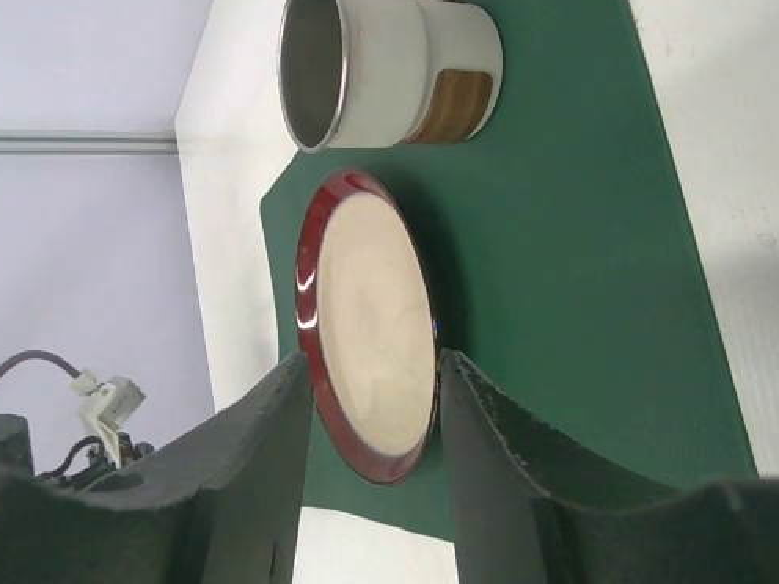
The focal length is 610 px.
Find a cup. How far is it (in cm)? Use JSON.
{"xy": [388, 63], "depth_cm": 24.3}
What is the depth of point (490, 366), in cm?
30.8
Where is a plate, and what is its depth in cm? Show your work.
Location: (365, 302)
Opposite edges: (337, 173), (395, 481)
Span in pixels = √((395 − 337)² + (481 − 173)²) = 313 px
Physical span ≈ 19.5 cm
Distance from the camera = focal length × physical span / span in pixels = 610 × 19.5 / 313 = 38.0 cm
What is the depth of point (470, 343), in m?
0.321
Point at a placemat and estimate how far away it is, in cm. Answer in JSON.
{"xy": [548, 223], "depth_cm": 26.1}
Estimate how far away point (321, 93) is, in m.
0.282
